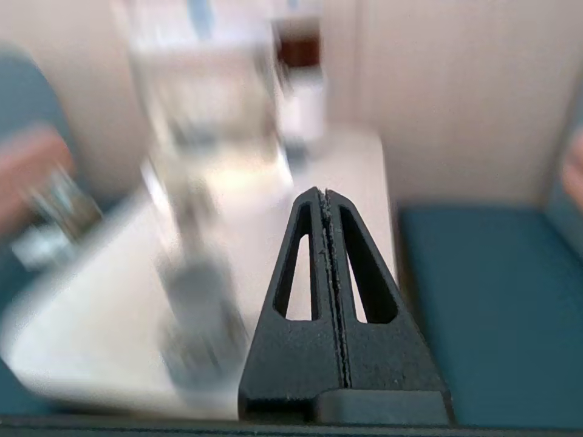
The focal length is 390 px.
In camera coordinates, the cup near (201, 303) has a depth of 21.2 in.
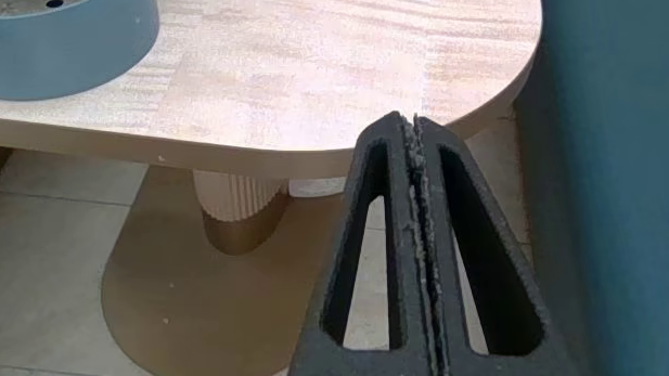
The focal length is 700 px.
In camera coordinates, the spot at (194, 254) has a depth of 45.9 in.
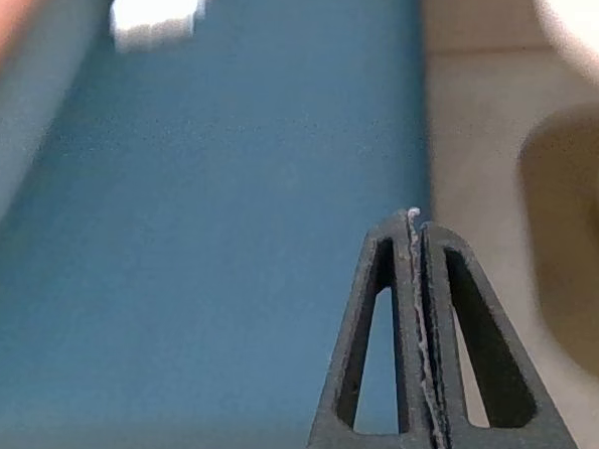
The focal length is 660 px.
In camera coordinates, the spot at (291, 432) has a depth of 25.3 in.
